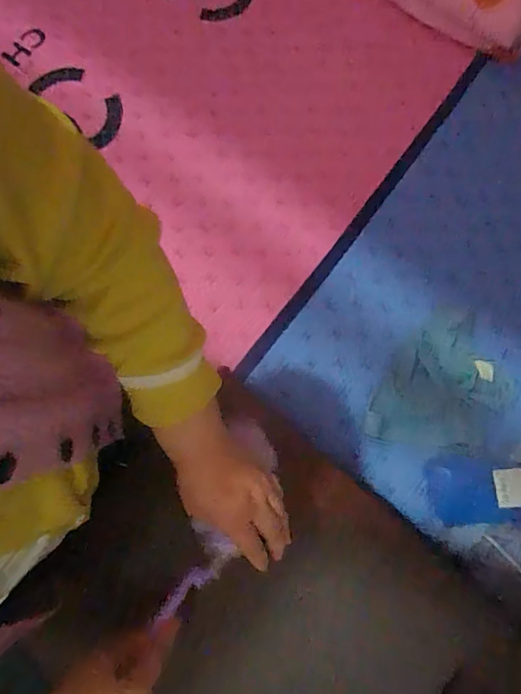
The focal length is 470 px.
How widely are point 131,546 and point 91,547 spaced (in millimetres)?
54

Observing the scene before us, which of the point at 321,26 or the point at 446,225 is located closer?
the point at 446,225

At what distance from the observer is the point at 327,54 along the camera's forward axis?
1.095 meters

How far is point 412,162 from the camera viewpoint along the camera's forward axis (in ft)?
3.189

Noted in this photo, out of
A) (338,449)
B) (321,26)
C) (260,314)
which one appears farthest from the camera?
(321,26)

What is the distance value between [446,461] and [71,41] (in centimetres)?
122.1

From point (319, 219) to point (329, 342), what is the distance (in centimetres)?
26.5

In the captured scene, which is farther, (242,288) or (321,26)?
(321,26)

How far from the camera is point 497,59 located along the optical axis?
3.473ft

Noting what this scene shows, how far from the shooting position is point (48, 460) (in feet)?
1.166

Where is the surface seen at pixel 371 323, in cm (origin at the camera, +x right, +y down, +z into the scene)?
(20.7, -4.5, 88.2)

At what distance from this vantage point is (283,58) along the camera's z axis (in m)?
1.089

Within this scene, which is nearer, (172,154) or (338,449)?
(338,449)

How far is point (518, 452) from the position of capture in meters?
0.770

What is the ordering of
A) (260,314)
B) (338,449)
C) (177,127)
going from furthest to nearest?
(177,127), (260,314), (338,449)

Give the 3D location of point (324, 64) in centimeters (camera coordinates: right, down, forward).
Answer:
(15.1, -66.4, 109.8)

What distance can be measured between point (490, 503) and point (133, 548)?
546 mm

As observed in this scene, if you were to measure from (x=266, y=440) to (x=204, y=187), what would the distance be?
57.0cm

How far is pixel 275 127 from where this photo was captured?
3.337 ft

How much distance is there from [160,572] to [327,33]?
117.7cm

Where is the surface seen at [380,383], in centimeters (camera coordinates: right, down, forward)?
(21.3, 6.3, 83.8)

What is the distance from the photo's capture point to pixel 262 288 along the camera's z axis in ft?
2.991

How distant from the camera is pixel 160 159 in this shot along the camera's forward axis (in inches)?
37.91
